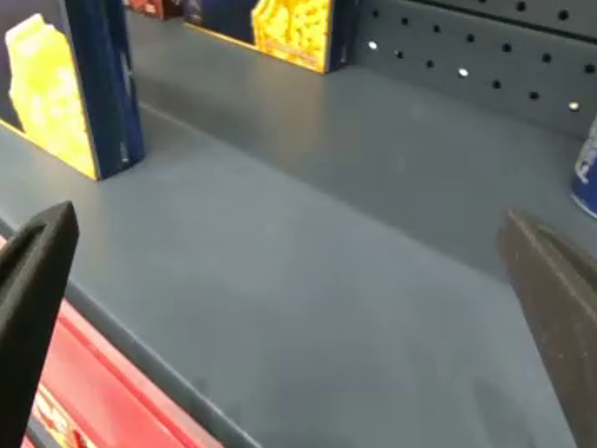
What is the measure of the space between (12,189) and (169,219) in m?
0.09

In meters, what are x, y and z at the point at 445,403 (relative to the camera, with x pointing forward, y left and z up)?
(0.204, -0.054, -0.066)

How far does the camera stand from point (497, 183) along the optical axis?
322 mm

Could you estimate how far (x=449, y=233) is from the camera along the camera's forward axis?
282 mm

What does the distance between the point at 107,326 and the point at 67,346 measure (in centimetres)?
2.2

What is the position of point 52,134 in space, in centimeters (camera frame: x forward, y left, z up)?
(29.5, 13.7, 5.0)

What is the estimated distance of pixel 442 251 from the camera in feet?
0.88

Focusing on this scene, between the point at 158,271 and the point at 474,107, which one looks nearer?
the point at 158,271

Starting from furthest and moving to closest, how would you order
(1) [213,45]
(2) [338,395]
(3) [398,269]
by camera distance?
(1) [213,45]
(3) [398,269]
(2) [338,395]

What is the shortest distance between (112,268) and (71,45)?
4.07 inches

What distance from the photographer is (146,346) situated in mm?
208

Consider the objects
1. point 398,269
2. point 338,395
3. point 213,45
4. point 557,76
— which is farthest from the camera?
point 213,45

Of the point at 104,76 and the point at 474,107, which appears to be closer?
the point at 104,76

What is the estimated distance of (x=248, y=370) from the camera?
20.4 cm

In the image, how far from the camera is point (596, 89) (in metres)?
0.35

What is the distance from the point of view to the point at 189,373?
20.0cm

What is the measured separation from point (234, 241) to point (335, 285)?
0.05 meters

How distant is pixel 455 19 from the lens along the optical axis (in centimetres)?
37.8

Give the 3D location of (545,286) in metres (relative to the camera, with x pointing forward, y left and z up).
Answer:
(0.107, -0.047, -0.012)

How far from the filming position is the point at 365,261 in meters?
0.26

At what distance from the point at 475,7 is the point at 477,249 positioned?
0.595 feet

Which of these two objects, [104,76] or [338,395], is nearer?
[338,395]

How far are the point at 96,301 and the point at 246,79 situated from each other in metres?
0.23
